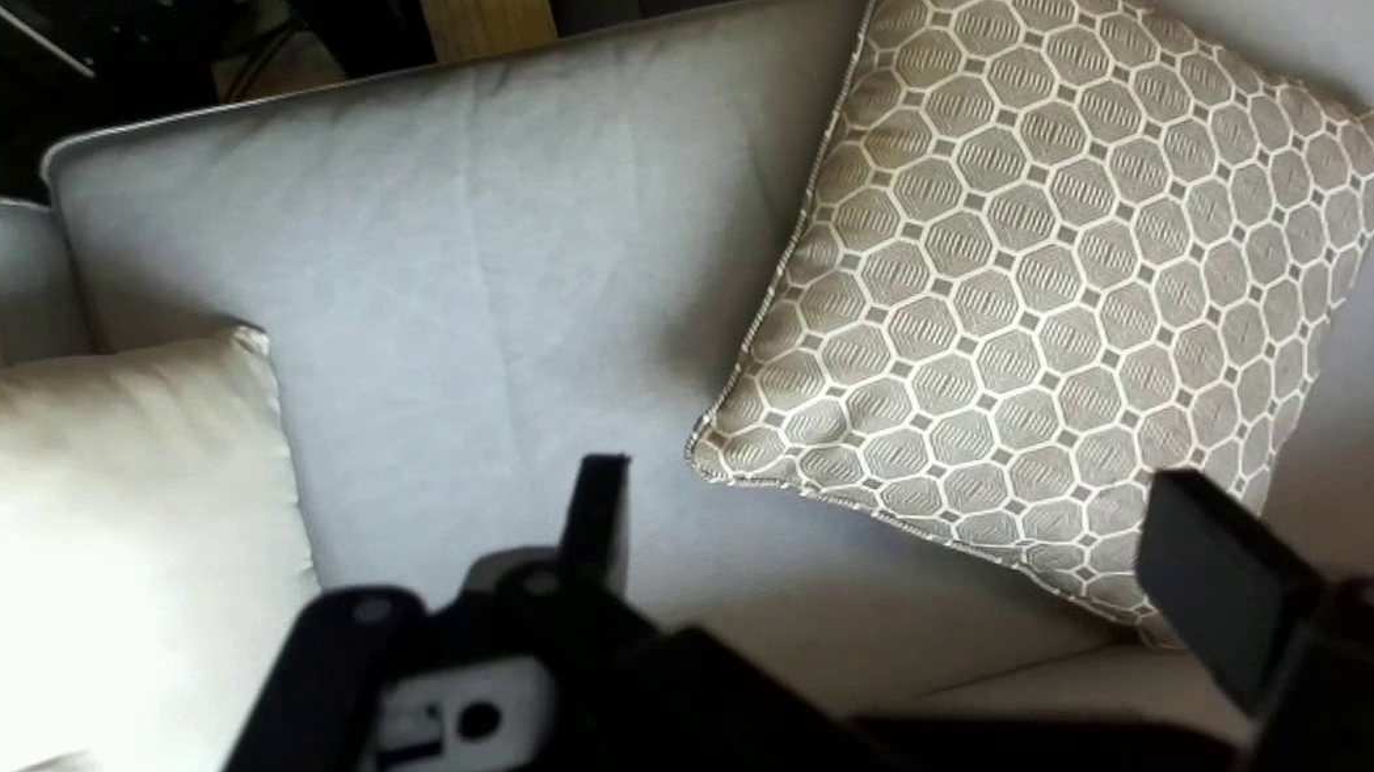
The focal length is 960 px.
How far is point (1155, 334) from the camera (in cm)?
68.8
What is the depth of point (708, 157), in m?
0.781
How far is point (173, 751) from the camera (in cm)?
61.6
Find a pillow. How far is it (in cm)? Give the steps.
Position in the image: (1049, 250)
Edge pixels: (950, 549), (1162, 12)
Size in pixels = sqrt((1162 - 950)**2 + (549 - 12)**2) = 577 px
Actual size ~ 42.7 cm
Distance = focal length * actual size / size in pixels = 960 * 42.7 / 577 = 71.0 cm
